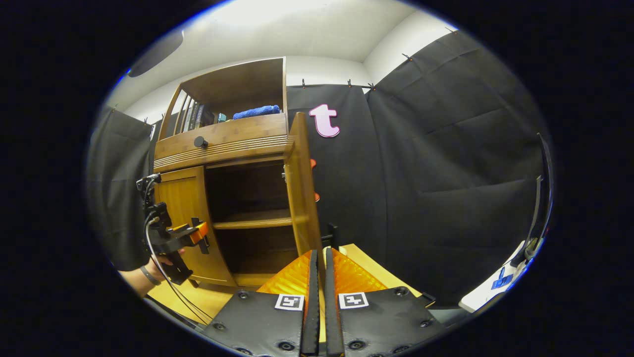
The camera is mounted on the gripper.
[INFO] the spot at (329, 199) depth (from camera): 1041 mm
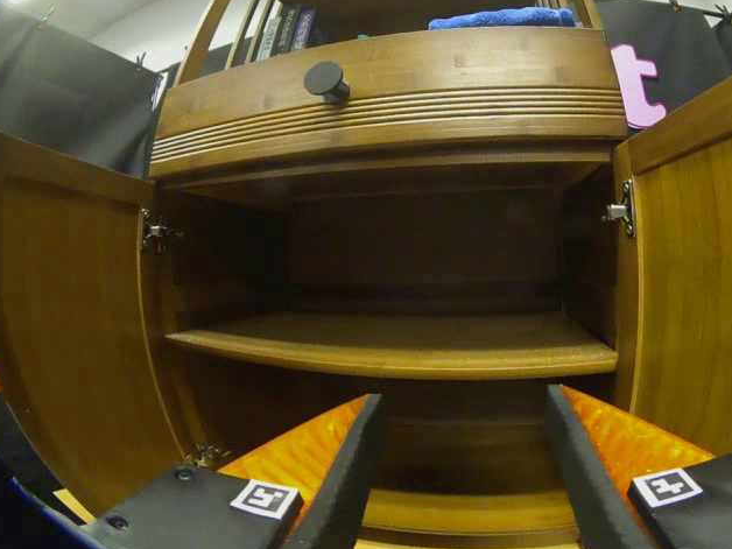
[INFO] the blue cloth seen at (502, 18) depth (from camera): 314 mm
